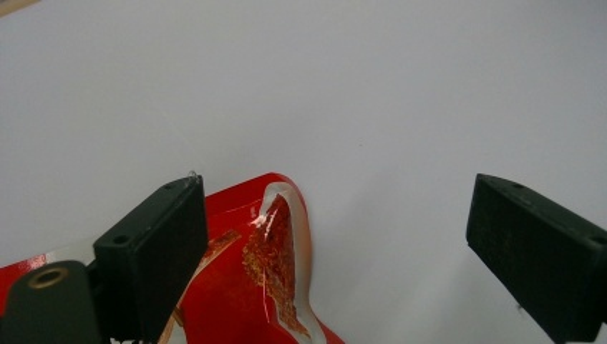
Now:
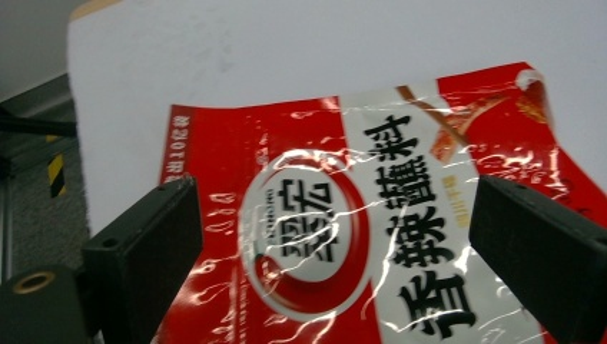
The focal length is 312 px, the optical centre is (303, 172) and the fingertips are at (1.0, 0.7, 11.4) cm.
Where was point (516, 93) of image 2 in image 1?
[248, 230]
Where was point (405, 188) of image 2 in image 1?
out of view
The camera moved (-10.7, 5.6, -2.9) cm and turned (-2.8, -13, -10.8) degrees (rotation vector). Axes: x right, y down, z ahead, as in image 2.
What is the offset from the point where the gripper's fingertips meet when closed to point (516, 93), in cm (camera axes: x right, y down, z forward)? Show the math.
In image 1: (248, 230)
Lens distortion: small
Without the rotation = (248, 230) rotated by (2.8, 13, 10.8) degrees = (311, 209)
Parallax in x = 311 - 516 = -205 px
Pixels from centre = 311 - 303 = 8 px
Depth = (focal length * move right - pixels from centre * move ahead) / parallax = (312 * (-10.7) - 8 * (-2.9)) / (-205) = (-3338.4 - (-23.2)) / (-205) = -3315.2 / (-205) = 16.2 cm
Right of the camera = (x - centre x) * depth / focal length = (516 - 303) * 16.2 / 312 = 11.1 cm
Down from the camera = (y - centre y) * depth / focal length = (93 - 172) * 16.2 / 312 = -4.1 cm
Offset = (right, down, depth) - fingertips = (11.1, -4.1, 16.2) - (1.0, 0.7, 11.4) = (10.1, -4.8, 4.8) cm
If I closed now, would that point be between the fingertips? no
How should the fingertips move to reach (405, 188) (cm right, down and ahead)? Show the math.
In image 1: out of view, so can't triangulate
Depth by eye ~ 15.6 cm
Right of the camera = (x - centre x) * depth / focal length = (405 - 303) * 15.6 / 312 = 5.1 cm
Down from the camera = (y - centre y) * depth / focal length = (188 - 172) * 15.6 / 312 = 0.8 cm
Offset = (right, down, depth) - fingertips = (5.1, 0.8, 15.6) - (1.0, 0.7, 11.4) = (4.1, 0.1, 4.2) cm
If I closed now, would that point be between the fingertips? no
